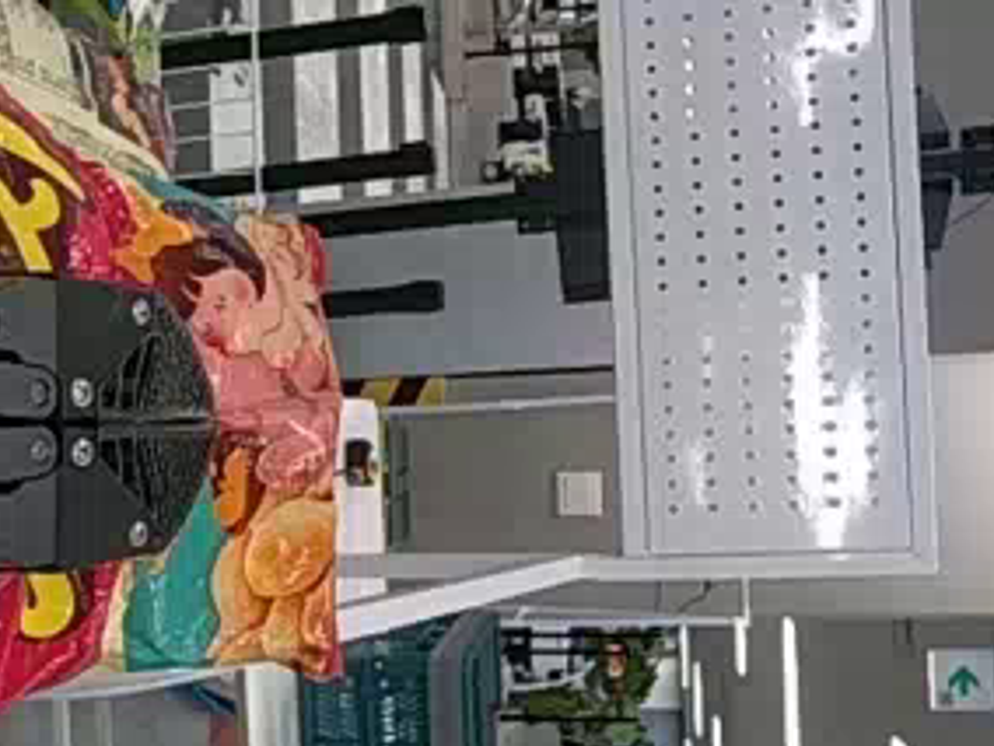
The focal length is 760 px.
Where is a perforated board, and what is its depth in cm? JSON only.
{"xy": [775, 194], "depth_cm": 48.4}
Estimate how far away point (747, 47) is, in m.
0.49
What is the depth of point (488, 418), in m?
2.21
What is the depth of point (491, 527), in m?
2.20
